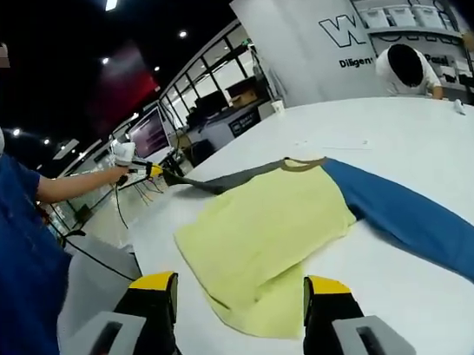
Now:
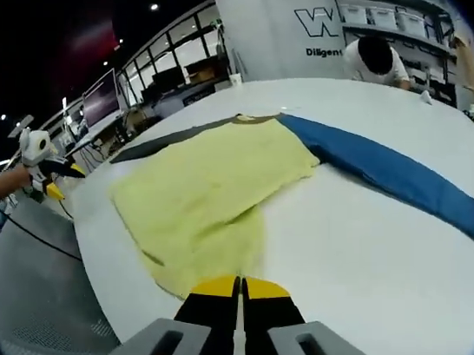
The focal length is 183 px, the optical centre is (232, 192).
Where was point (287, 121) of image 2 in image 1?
[330, 167]
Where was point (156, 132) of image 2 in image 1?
[209, 170]
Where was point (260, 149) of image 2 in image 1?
[307, 204]
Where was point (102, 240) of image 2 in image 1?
hidden
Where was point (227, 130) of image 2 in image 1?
[277, 177]
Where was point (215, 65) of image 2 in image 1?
[255, 86]
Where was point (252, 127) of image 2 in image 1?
[299, 175]
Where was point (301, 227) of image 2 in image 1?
hidden
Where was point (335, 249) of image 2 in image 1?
hidden
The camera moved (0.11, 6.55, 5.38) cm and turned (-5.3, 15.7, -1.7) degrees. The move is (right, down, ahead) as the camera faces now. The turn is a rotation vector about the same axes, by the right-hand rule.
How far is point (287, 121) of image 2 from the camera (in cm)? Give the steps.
Same point in image 1: (330, 167)
Lens distortion: too large to triangulate
Depth: about 36.6 cm
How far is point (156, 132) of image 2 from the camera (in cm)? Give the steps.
Same point in image 1: (209, 170)
Lens distortion: too large to triangulate
Depth: about 63.8 cm
